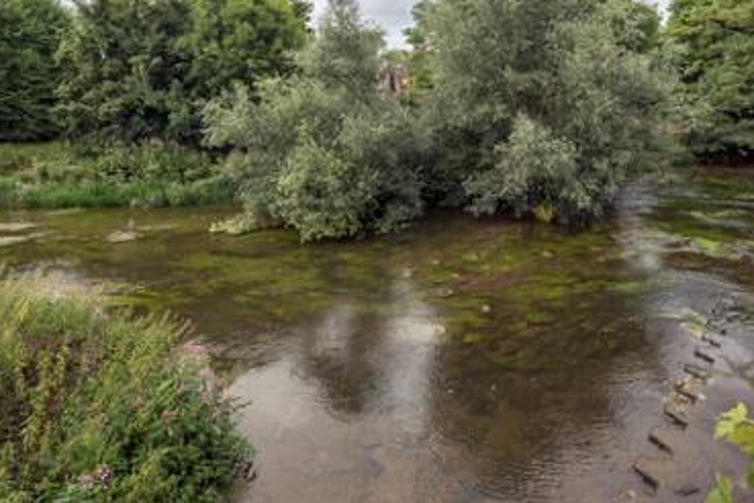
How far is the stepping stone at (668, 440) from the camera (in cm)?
639.8
